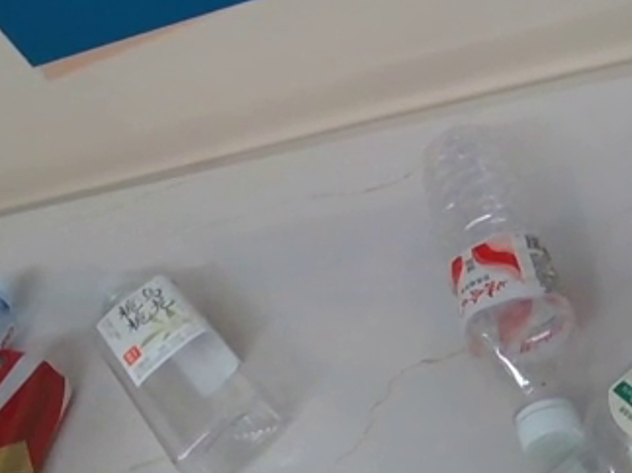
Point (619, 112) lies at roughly 539 mm from the camera.
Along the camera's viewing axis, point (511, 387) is 398 mm out.
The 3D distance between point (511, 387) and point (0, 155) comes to 583 mm.
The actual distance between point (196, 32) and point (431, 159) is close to 235 mm.
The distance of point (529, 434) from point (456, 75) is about 344 mm.
